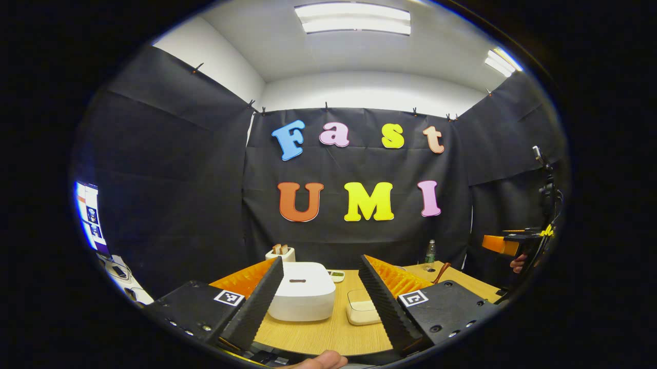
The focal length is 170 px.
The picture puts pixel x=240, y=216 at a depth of 94.4 cm.
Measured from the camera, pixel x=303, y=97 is 160.5 cm away.
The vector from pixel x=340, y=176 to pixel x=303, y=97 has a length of 127.2 cm.
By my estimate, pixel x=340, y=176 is 105.0 cm from the camera.
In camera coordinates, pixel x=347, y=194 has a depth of 102.5 cm.
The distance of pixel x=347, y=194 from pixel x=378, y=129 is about 58.8 cm.
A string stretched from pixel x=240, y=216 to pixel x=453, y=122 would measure 182.8 cm.
